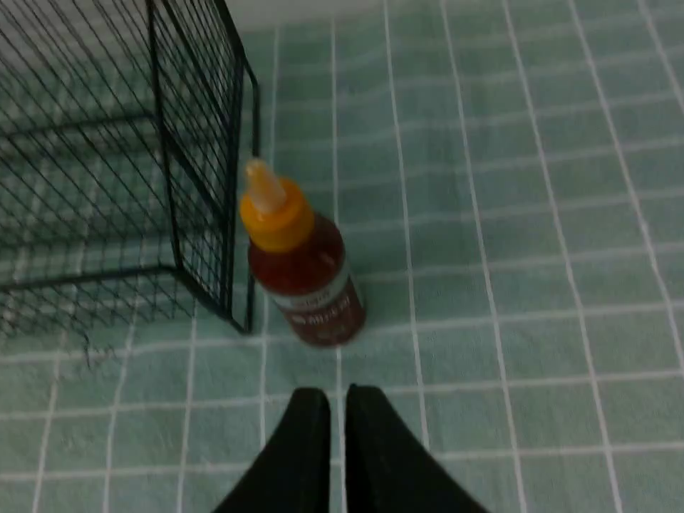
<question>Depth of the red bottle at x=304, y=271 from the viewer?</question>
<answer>31.8 centimetres</answer>
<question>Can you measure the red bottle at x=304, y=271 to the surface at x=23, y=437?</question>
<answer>23.7 centimetres</answer>
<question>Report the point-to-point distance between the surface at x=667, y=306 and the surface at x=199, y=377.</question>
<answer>28.7 centimetres</answer>
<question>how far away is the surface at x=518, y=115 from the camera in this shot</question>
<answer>47.6 centimetres</answer>
